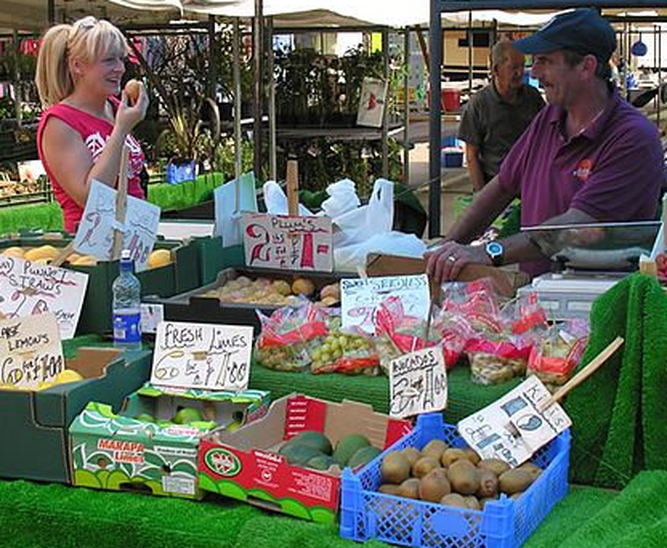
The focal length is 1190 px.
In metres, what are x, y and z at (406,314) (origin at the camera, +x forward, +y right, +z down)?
(3.00, 0.18, 0.10)

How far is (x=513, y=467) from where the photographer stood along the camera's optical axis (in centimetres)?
240

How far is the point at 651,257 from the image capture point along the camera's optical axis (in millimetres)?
2907

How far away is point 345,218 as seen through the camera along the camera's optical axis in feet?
13.4

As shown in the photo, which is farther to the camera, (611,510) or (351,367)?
(351,367)

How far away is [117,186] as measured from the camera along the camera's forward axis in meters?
3.58

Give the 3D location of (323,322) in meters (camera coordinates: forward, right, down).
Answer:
(3.02, -0.03, 0.12)

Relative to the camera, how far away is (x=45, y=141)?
369 cm

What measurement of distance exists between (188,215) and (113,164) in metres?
1.62

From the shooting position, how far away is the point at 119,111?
3.56 m

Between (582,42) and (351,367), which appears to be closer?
(351,367)

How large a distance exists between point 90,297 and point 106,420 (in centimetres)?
78

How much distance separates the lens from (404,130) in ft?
44.1

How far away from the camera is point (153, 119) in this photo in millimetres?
12752

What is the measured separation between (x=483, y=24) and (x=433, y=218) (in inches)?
525

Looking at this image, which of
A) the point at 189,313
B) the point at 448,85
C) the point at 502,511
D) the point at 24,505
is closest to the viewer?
the point at 502,511

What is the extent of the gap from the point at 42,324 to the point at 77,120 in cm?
101

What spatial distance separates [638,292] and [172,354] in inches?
43.5

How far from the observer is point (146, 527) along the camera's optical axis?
95.4 inches

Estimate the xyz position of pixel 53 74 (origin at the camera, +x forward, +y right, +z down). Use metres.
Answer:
(3.81, -0.90, -0.64)

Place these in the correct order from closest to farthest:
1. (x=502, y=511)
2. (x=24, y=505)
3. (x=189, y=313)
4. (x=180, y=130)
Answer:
1. (x=502, y=511)
2. (x=24, y=505)
3. (x=189, y=313)
4. (x=180, y=130)

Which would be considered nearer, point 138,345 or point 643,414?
point 643,414

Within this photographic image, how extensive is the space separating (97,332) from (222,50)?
34.6 feet
